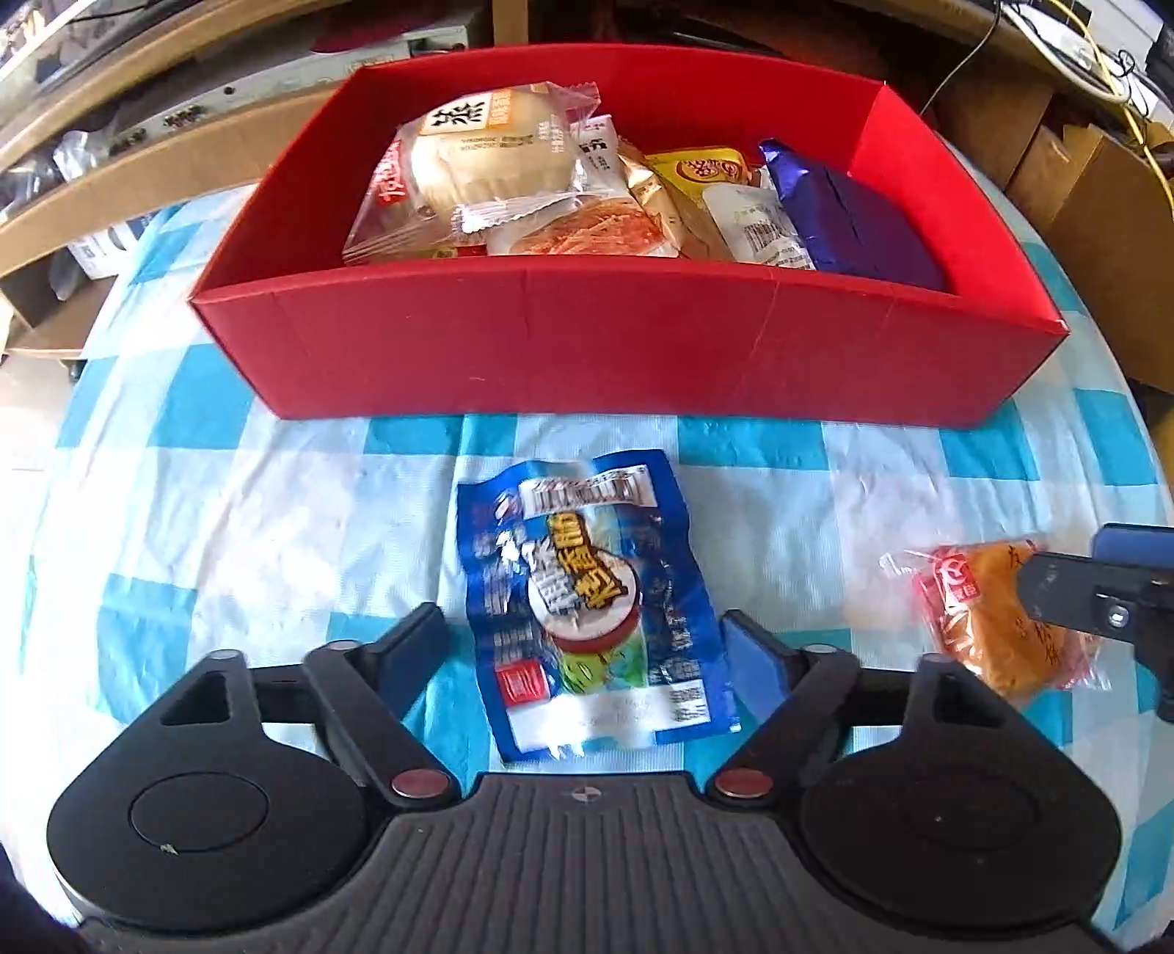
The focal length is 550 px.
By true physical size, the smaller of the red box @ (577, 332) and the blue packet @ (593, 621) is the blue packet.
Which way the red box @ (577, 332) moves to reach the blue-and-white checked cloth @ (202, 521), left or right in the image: left.
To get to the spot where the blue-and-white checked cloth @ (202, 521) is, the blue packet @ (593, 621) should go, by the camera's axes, 6 in to the left, 1 in up and 1 in forward.
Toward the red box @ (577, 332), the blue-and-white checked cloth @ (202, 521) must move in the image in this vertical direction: up.
